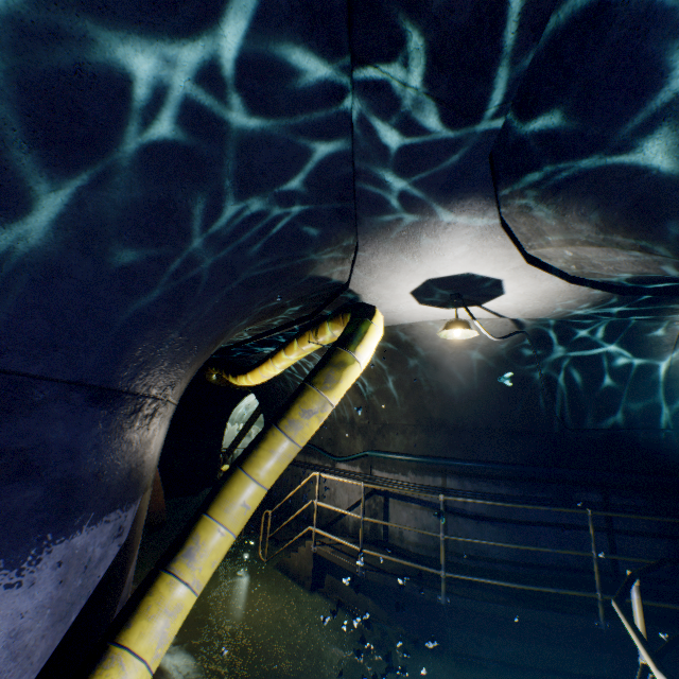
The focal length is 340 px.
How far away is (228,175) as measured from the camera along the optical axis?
83.7 inches

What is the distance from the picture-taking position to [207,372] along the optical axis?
991cm

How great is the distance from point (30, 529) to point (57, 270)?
1.50 m

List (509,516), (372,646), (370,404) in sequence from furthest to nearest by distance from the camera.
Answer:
1. (370,404)
2. (509,516)
3. (372,646)

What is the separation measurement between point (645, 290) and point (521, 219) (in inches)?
92.4

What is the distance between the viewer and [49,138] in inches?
55.0

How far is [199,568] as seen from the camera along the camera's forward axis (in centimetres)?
260

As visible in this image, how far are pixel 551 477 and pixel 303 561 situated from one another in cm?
468

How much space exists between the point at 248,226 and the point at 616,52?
225 centimetres

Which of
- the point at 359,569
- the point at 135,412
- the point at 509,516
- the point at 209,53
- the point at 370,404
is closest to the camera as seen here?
the point at 209,53

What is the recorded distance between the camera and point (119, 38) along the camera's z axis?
51.4 inches

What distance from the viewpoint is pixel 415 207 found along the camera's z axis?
8.60 ft

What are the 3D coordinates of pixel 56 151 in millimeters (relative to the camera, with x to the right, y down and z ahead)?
(-1204, -802, 1445)

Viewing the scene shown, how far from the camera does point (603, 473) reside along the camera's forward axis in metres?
5.61

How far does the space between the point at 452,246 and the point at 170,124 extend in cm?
238

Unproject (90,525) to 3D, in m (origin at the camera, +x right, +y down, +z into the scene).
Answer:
(-1.76, 1.32, 2.40)

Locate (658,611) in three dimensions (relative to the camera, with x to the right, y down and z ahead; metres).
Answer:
(4.21, 3.60, 4.49)

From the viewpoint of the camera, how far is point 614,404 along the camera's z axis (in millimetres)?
5684

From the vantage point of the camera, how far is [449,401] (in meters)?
6.25

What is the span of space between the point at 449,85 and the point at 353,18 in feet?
1.83

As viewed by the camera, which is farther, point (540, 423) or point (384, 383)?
point (384, 383)

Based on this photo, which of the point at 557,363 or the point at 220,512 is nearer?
the point at 220,512

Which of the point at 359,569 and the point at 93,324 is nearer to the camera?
the point at 93,324
